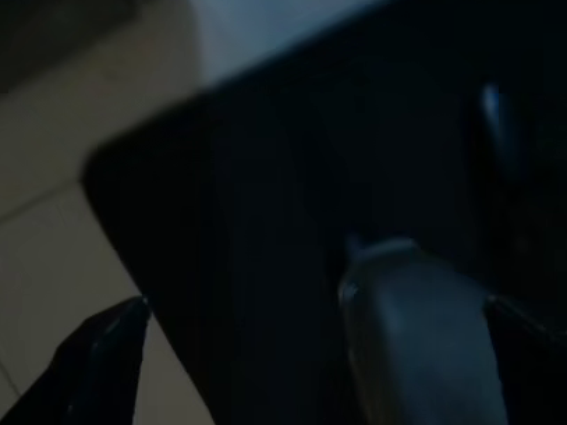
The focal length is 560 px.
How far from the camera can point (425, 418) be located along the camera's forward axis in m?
0.129

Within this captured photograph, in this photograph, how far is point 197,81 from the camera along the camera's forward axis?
0.637 metres

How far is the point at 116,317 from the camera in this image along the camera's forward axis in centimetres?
9.4

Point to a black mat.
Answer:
(276,194)

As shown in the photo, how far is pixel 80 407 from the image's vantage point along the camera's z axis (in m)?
0.074

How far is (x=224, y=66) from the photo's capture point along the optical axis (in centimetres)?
63.5
